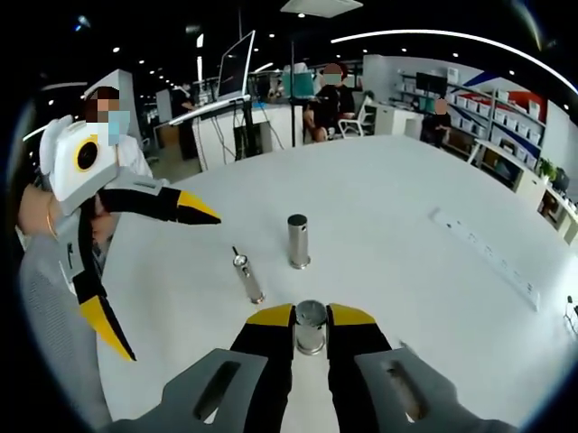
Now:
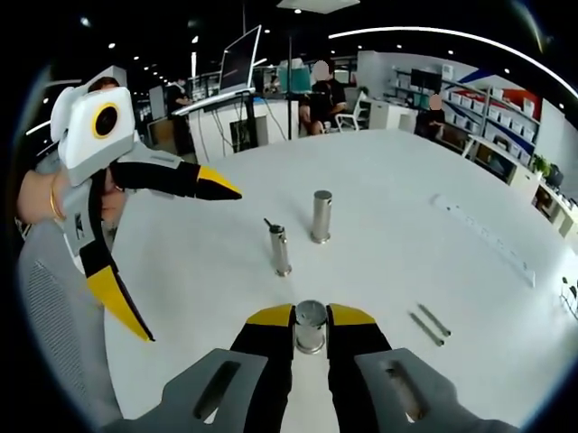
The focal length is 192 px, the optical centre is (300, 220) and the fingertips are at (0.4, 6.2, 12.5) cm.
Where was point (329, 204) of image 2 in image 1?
[303, 230]
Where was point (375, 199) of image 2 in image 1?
[366, 217]
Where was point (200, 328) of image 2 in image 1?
[185, 346]
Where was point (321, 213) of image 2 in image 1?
[297, 240]
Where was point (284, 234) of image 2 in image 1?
[247, 266]
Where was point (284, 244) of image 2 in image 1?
[248, 276]
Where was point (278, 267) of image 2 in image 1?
[250, 295]
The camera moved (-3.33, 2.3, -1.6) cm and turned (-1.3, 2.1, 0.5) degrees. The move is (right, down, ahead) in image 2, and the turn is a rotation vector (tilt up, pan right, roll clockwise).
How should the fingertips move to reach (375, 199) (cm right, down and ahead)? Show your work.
In image 1: (366, 217)
Lens distortion: too large to triangulate
Depth by eye ~ 31.3 cm
Right of the camera ~ 12.8 cm
Down from the camera ~ -3.5 cm
Offset = (right, down, depth) - fingertips = (12.8, -3.5, 31.3) - (0.4, 6.2, 12.5) = (12.4, -9.7, 18.8) cm
Between the fingers? no
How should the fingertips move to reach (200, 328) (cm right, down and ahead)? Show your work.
In image 1: (185, 346)
Lens distortion: too large to triangulate
Depth by eye ~ 14.7 cm
Right of the camera ~ -9.7 cm
Down from the camera ~ 10.6 cm
Offset = (right, down, depth) - fingertips = (-9.7, 10.6, 14.7) - (0.4, 6.2, 12.5) = (-10.1, 4.4, 2.2) cm
Between the fingers? no
